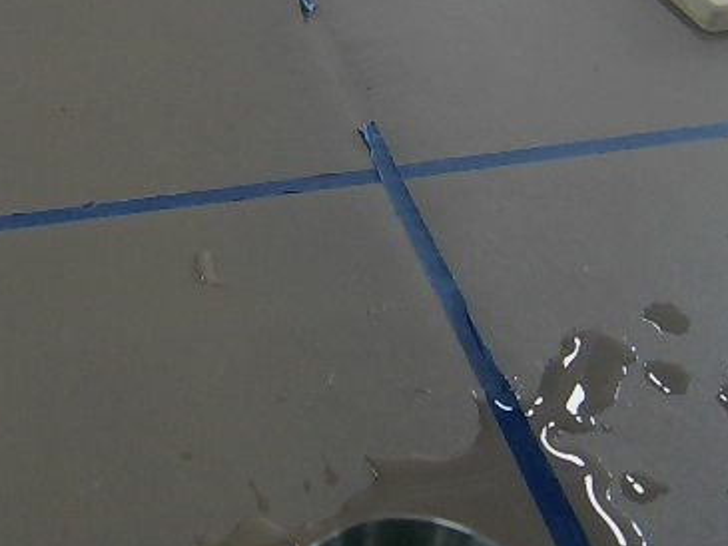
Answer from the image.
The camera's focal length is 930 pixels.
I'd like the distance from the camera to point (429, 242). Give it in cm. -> 39 cm
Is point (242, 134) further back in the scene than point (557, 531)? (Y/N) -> Y
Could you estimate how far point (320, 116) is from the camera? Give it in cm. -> 45 cm
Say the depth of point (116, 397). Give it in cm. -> 32 cm
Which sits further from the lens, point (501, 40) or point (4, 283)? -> point (501, 40)
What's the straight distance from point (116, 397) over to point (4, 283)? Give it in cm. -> 8 cm
